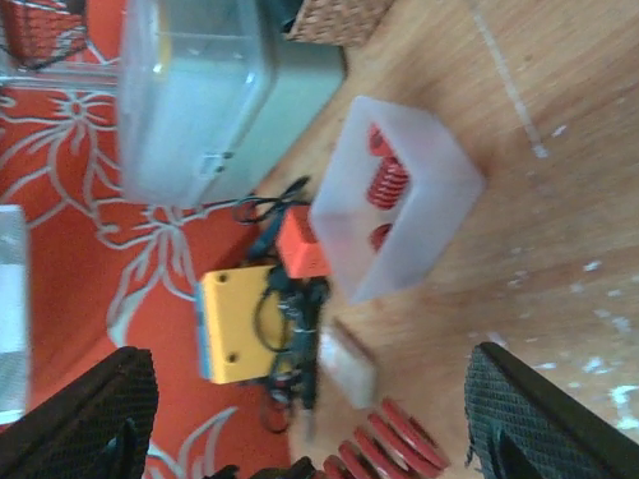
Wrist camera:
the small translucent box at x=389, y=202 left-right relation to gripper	Right
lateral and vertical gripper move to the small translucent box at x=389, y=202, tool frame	Right by 6.8 centimeters, then down by 13.6 centimeters
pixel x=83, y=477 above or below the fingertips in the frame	Below
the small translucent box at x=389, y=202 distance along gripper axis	33.3 centimeters
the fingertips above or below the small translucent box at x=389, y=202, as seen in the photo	Below
